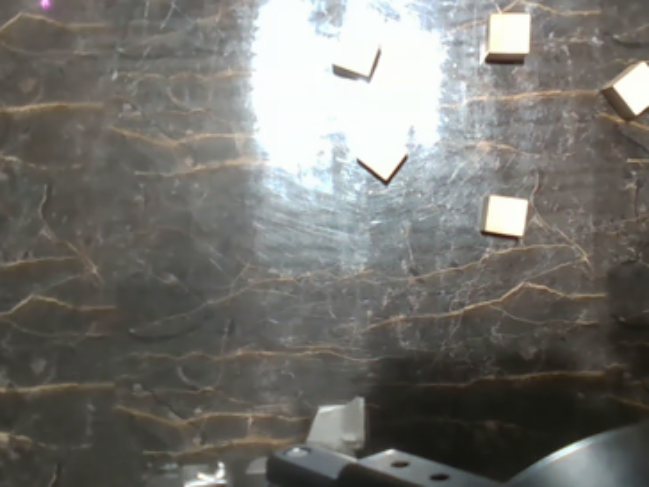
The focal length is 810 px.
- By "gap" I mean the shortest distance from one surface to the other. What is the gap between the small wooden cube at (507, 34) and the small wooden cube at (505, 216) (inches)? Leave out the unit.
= 2.7
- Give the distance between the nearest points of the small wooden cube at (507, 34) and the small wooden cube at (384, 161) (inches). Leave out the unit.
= 2.4
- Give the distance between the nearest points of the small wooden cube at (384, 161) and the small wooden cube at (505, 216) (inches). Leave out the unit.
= 1.8
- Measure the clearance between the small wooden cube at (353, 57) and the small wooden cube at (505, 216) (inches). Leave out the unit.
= 3.4
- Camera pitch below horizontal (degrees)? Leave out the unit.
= 85
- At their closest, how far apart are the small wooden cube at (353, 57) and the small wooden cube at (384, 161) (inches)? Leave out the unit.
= 1.4
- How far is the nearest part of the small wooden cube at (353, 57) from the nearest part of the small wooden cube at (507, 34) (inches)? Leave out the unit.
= 2.1
